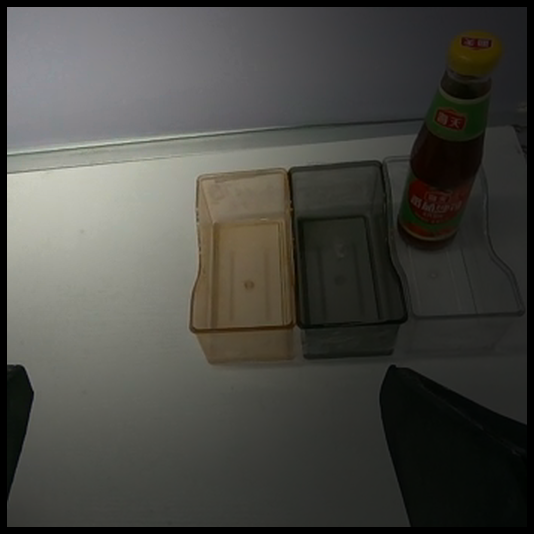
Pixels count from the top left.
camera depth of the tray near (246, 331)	44 centimetres
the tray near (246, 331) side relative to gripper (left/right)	right
